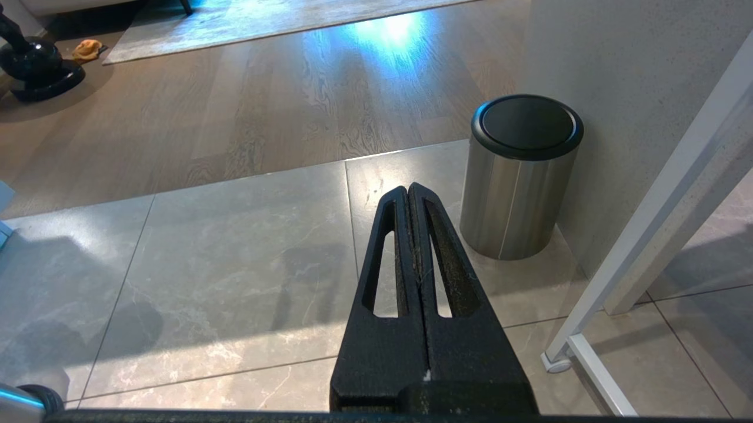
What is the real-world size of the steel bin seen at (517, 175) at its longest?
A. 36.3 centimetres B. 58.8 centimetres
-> A
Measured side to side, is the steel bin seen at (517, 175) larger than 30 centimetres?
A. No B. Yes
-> A
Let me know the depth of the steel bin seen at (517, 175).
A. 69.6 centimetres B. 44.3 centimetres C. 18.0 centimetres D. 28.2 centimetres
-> A
